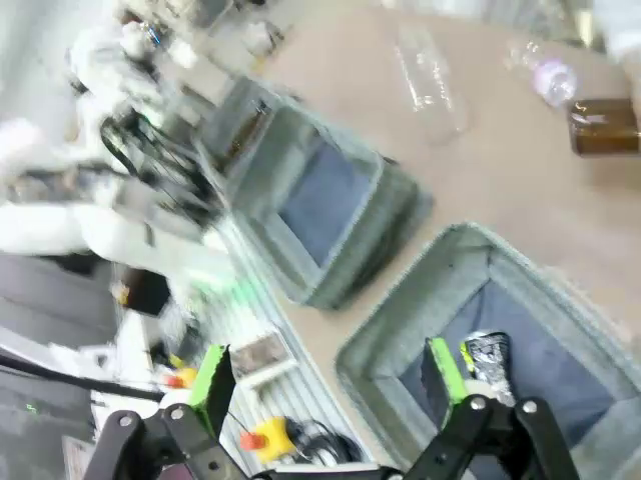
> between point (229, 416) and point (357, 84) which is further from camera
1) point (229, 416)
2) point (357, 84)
1)
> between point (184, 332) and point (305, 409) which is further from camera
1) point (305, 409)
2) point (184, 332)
2)
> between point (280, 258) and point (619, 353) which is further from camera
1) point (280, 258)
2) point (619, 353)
1)
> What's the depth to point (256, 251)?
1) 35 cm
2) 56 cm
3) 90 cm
2)
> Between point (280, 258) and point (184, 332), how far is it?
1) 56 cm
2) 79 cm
1)
